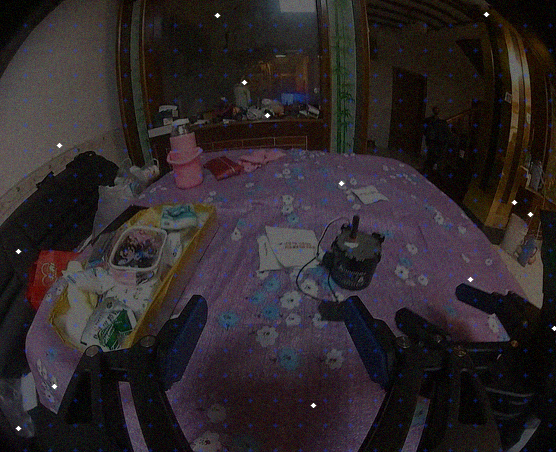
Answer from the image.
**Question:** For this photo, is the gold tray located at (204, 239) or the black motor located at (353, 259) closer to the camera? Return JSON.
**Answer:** {"value": "black motor"}

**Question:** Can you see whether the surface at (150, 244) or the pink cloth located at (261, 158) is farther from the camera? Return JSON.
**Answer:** {"value": "pink cloth located at (261, 158)"}

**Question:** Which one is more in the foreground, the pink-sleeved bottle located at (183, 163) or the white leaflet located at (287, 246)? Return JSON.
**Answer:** {"value": "white leaflet"}

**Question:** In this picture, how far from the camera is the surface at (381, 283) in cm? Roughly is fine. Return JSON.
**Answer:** {"value_cm": 25}

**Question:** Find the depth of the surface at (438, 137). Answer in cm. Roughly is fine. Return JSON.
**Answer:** {"value_cm": 203}

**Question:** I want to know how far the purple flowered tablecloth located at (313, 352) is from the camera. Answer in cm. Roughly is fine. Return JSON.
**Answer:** {"value_cm": 18}

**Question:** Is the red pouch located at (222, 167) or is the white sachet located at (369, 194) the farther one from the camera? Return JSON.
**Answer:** {"value": "red pouch"}

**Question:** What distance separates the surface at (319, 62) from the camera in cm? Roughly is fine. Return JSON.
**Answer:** {"value_cm": 99}

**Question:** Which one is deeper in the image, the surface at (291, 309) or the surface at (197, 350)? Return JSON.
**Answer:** {"value": "surface at (291, 309)"}

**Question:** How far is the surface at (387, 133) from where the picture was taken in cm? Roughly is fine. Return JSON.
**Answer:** {"value_cm": 376}

